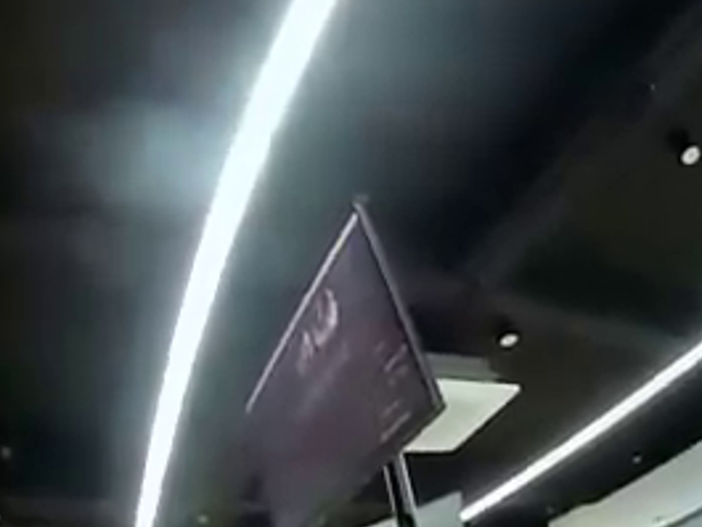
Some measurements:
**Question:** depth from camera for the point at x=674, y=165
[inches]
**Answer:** About 95.2 in.

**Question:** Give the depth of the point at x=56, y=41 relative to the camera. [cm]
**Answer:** Close to 175.2 cm.

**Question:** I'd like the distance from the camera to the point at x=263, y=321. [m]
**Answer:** Close to 2.893 m.

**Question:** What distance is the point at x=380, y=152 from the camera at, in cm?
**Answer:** The point at x=380, y=152 sits about 231.1 cm away.

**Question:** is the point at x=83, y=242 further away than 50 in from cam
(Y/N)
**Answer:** Y

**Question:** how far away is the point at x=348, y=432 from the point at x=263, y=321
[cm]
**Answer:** Approximately 213.0 cm.

